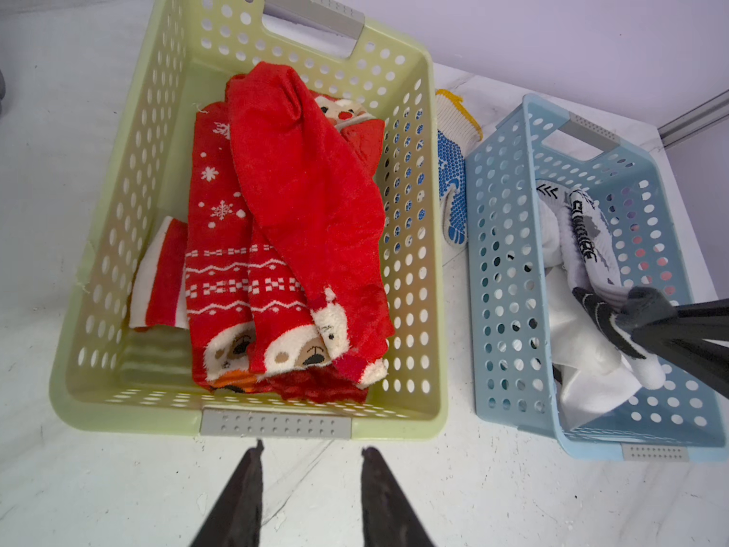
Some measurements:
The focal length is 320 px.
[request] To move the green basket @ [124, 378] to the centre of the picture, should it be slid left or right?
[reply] Right.
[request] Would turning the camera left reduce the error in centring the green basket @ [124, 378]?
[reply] Yes.
